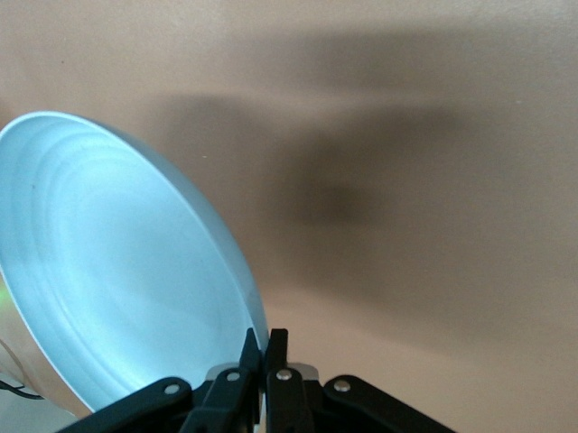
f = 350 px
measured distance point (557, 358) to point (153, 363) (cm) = 29.5
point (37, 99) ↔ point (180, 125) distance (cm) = 20.2
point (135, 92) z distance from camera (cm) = 32.6
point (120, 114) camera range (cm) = 34.6
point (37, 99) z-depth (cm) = 39.0
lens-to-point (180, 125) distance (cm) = 32.1
